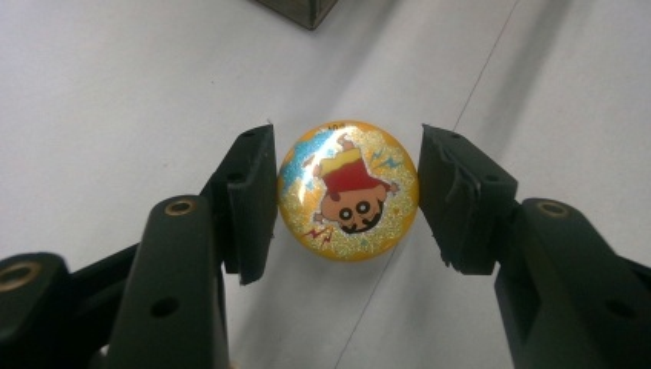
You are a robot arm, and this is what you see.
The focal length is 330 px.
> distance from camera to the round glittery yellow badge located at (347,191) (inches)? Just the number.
3.7
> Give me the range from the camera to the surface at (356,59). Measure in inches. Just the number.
5.8
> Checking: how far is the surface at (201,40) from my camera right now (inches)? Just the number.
5.9
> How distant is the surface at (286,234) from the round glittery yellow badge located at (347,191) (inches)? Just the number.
1.7
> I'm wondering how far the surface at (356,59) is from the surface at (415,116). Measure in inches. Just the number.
1.4
